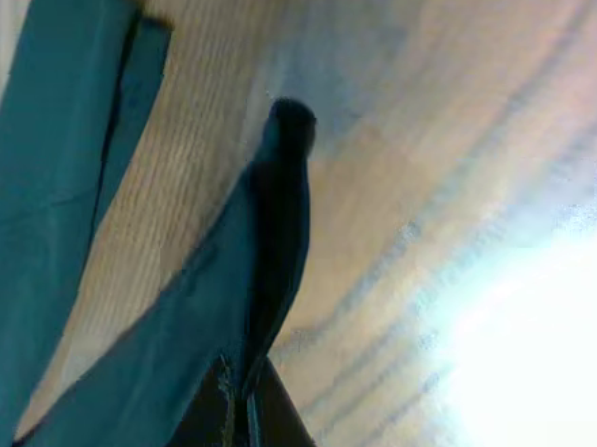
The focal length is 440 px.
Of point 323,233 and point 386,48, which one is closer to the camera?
point 386,48

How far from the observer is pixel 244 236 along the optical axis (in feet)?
0.730

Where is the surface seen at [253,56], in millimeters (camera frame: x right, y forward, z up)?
(-21, 203, 77)

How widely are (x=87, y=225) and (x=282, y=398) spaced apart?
22.7 centimetres

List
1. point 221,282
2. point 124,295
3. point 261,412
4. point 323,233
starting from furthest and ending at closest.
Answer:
point 124,295 → point 221,282 → point 323,233 → point 261,412

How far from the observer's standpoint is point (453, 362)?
0.198 meters

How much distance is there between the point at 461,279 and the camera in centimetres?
19.0

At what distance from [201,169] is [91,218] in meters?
0.087

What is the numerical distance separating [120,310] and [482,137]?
0.218 metres

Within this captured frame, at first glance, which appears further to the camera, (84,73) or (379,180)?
(84,73)

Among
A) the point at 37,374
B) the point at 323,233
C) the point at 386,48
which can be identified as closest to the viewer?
the point at 386,48

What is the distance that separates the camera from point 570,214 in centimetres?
17.4

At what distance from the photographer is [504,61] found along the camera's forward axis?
0.563 ft

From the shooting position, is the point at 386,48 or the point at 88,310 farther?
the point at 88,310

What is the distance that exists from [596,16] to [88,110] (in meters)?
0.234

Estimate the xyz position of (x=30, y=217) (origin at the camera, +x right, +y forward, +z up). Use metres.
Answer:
(-0.180, 0.276, 0.004)

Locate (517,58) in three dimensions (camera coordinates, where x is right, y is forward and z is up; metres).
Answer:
(0.078, 0.170, 0.060)

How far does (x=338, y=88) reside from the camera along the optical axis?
0.634 feet

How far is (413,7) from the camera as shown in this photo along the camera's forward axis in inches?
7.01

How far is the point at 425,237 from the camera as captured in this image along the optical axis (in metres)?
0.192

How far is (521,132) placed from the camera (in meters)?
0.174

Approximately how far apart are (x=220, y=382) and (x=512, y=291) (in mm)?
145

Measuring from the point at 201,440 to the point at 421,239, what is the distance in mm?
150
